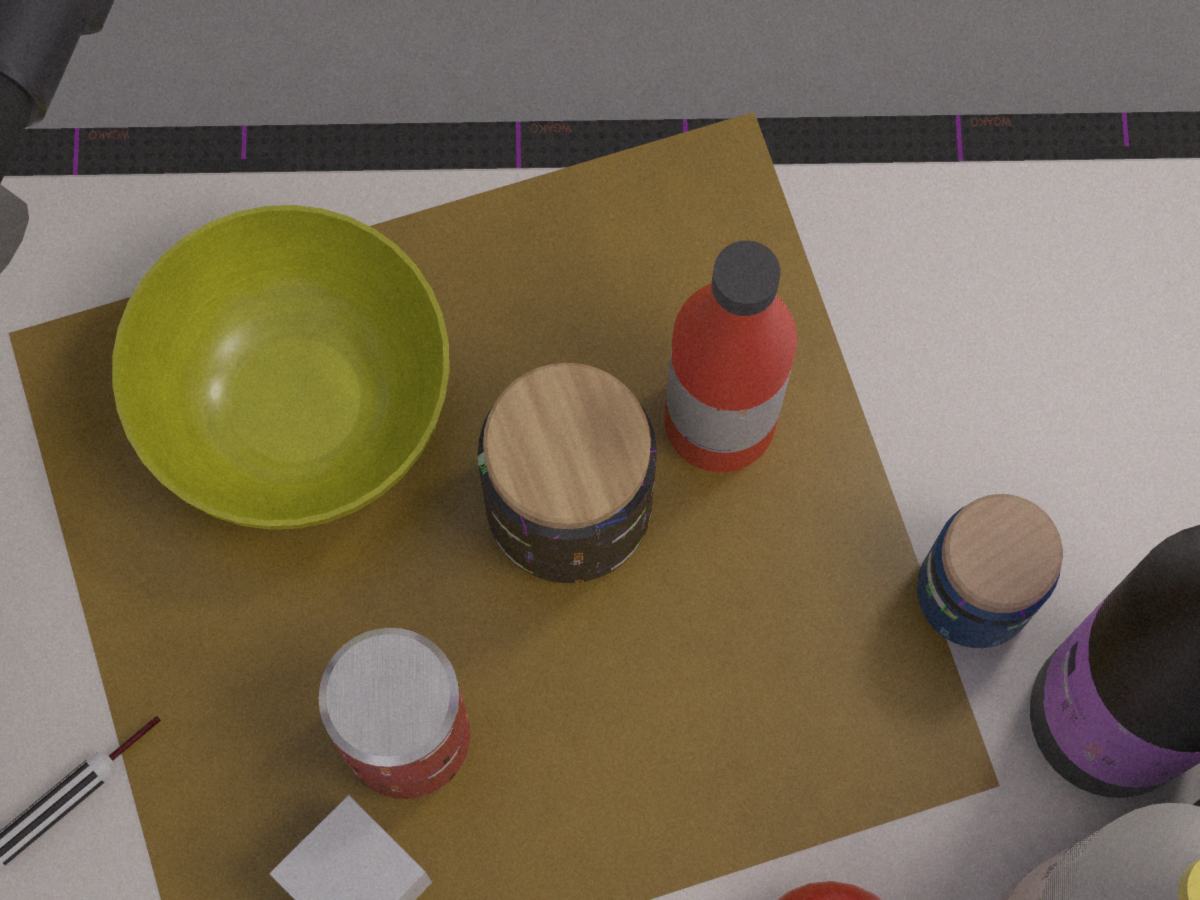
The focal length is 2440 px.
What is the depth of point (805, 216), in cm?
134.2
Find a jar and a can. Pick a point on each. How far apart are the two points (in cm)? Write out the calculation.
Jar: pixel (990, 570), depth ≈ 119.0 cm
Can: pixel (395, 712), depth ≈ 114.3 cm
Difference across the image ≈ 29.3 cm
Depth difference = 119.0 - 114.3 = 4.7 cm
Straight-line distance = sqrt(difference across the image^2 + depth difference^2) = sqrt(29.3^2 + 4.7^2) = 29.7 cm
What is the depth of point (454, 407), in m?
1.311
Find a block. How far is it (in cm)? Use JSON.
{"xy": [350, 862], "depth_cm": 119.2}
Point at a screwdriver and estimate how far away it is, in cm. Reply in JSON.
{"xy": [62, 799], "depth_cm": 123.8}
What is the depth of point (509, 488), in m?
1.171
